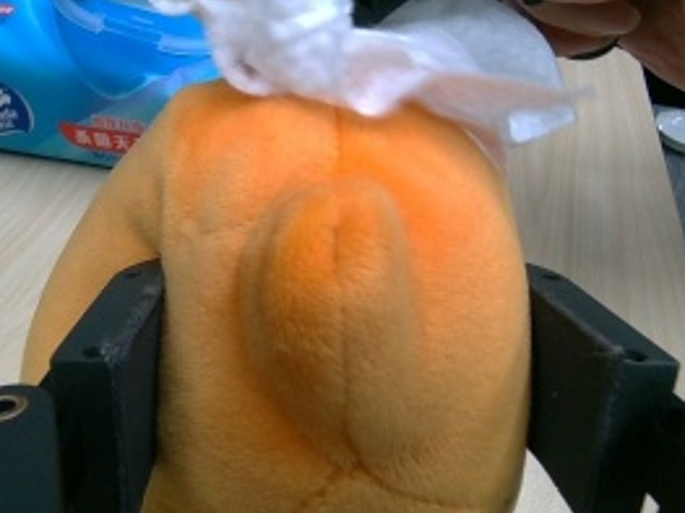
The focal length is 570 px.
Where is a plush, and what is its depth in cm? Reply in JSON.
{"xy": [319, 214], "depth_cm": 7.6}
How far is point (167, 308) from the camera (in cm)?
8.5
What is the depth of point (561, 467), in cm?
8.1
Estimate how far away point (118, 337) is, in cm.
7.2
